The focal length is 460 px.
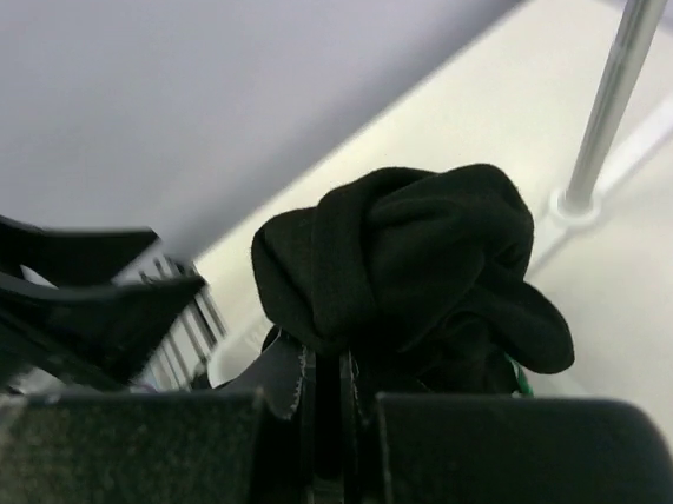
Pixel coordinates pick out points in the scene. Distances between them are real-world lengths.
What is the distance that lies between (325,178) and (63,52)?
36.6 cm

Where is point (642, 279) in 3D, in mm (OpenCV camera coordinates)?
(332, 30, 497)

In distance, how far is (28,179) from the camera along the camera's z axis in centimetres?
51.4

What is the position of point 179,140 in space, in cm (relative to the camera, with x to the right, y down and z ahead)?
(-20.1, -14.2, 58.8)

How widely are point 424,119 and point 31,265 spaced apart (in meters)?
0.541

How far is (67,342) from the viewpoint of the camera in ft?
0.829

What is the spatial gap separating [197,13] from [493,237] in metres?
0.470

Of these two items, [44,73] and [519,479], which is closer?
[519,479]

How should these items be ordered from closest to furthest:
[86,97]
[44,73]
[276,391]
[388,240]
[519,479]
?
[519,479], [276,391], [388,240], [44,73], [86,97]

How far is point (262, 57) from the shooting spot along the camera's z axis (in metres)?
0.569

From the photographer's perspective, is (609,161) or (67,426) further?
(609,161)

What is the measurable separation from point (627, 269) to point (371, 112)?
1.404 ft

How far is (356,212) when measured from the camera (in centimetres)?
13.7

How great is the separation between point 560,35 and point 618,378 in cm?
48.9

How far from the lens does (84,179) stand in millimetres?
552

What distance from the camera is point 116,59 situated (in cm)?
47.8

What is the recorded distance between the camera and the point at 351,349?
10.3cm

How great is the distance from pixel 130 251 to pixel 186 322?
0.312 meters

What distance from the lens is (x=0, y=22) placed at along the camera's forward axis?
0.404 metres

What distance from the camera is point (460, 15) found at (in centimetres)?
69.6

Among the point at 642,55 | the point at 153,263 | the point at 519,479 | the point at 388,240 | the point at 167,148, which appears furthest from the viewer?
the point at 153,263

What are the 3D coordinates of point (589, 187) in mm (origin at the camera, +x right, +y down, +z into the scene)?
(252, -64, 457)

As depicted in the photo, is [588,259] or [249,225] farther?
[249,225]
